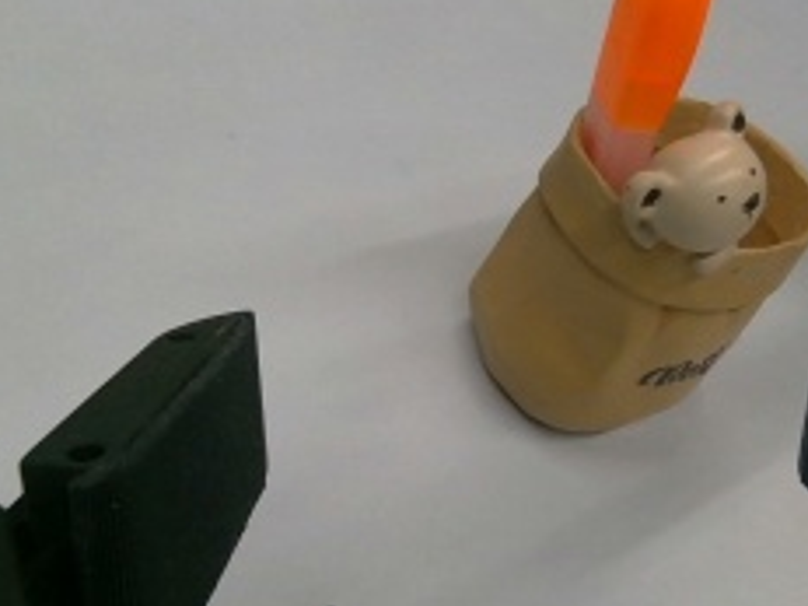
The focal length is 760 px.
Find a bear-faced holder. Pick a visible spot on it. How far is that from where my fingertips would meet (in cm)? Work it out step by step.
Where the fingertips would meet: pixel (550, 404), depth ≈ 11.4 cm
Bear-faced holder: pixel (606, 317), depth ≈ 19.7 cm
Ahead = object depth - fingertip depth = 19.7 - 11.4 = 8.3 cm
Right of the fingertips ≈ 2.2 cm
Down from the fingertips ≈ -1.7 cm
Total distance = √(ahead² + right² + down²) = √(8.3² + 2.2² + (-1.7)²) = 8.8 cm
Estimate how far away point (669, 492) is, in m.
0.23
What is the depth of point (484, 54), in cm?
36.4
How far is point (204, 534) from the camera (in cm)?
8.4
